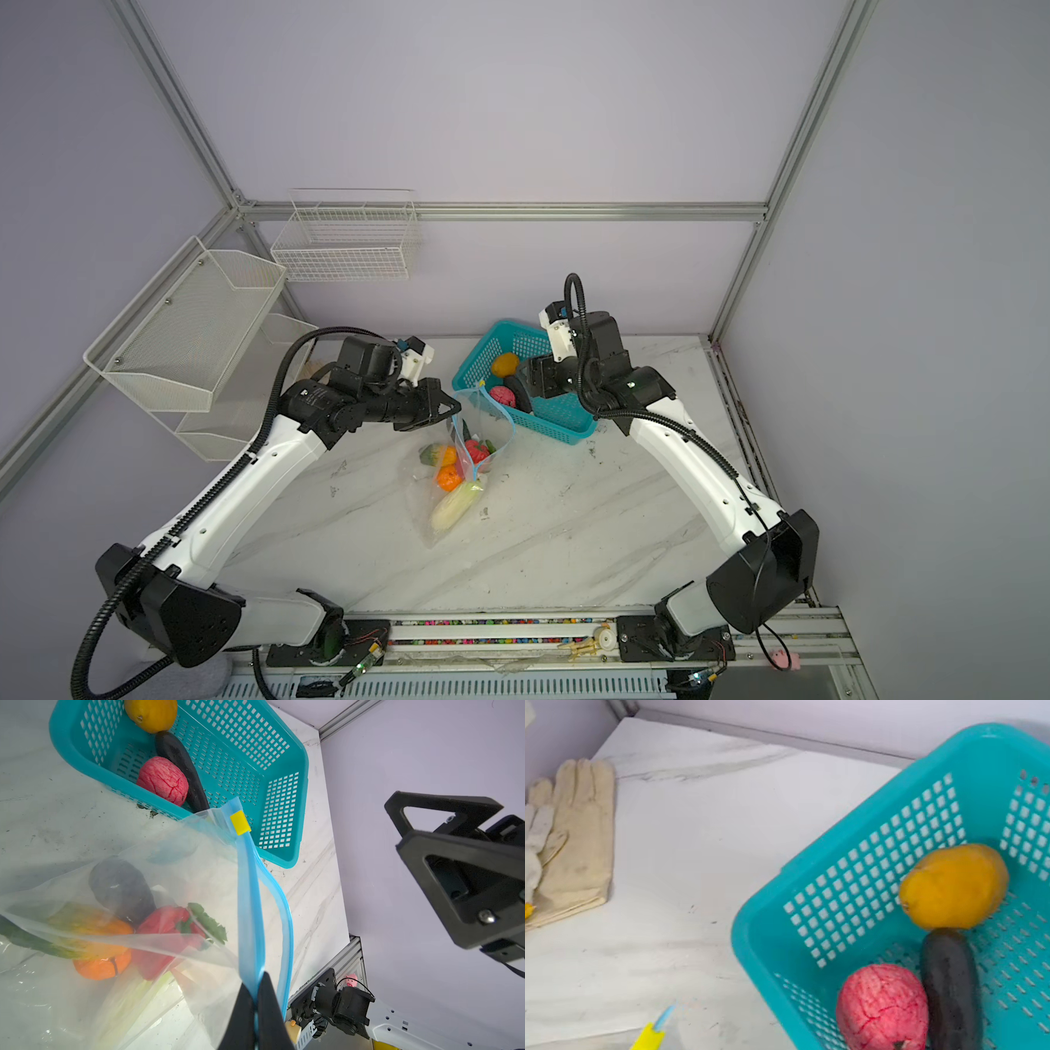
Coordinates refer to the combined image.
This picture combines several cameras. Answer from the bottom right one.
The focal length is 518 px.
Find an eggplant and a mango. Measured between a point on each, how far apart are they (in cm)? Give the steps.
Eggplant: at (951, 1015), depth ≈ 36.8 cm
Mango: at (953, 886), depth ≈ 39.3 cm
Difference across the image ≈ 8.8 cm
Depth difference = 39.3 - 36.8 = 2.5 cm
Distance = √(difference across the image² + depth difference²) = √(8.8² + 2.5²) = 9.1 cm
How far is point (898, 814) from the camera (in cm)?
40.2
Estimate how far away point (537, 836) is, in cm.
65.6
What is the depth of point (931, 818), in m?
0.420
